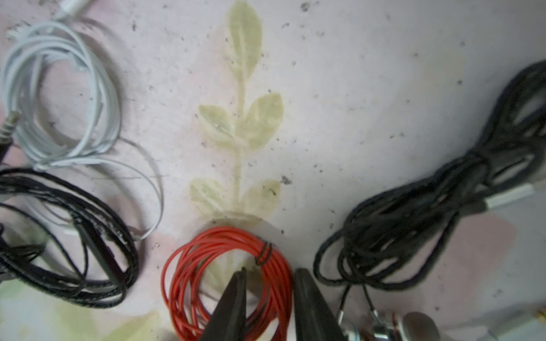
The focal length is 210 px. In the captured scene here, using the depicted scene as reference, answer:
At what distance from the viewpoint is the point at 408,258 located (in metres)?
0.070

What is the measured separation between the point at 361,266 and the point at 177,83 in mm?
98

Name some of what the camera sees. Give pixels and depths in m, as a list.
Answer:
- red coil (193,271): 0.104 m
- white coil (61,106): 0.095 m

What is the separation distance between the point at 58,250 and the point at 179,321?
7.6cm

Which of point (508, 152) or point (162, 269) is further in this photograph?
point (162, 269)

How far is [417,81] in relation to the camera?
7.7cm

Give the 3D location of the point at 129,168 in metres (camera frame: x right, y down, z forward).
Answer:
(-0.067, -0.001, 0.098)

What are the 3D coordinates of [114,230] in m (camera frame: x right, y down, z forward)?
(-0.069, 0.024, 0.092)

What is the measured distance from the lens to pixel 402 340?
0.089 meters

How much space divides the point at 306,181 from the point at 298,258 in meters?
0.033

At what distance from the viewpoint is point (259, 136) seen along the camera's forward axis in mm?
88

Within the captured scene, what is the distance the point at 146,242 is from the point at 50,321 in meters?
0.086

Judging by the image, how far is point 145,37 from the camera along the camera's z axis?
8.4 cm

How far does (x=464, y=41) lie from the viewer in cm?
7.3

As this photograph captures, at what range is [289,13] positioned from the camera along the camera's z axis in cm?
7.7

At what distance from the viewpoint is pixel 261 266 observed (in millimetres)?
96

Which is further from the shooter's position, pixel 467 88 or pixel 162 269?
pixel 162 269
